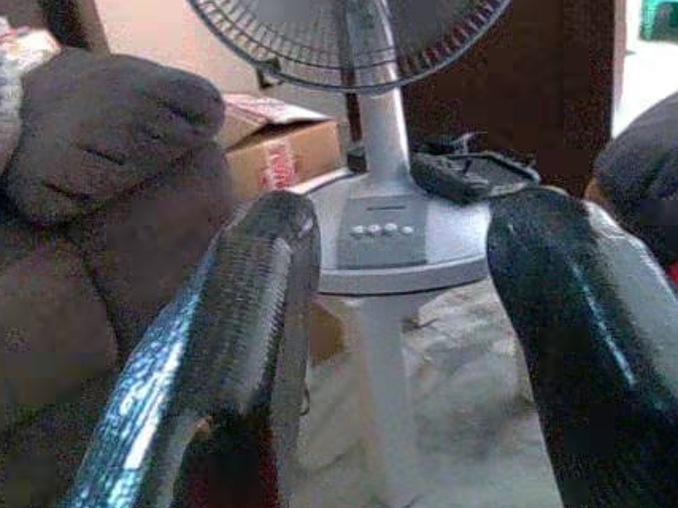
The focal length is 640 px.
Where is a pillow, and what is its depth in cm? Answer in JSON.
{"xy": [97, 146], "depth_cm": 77.6}
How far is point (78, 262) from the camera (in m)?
0.803
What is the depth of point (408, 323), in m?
1.189
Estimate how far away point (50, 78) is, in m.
0.914
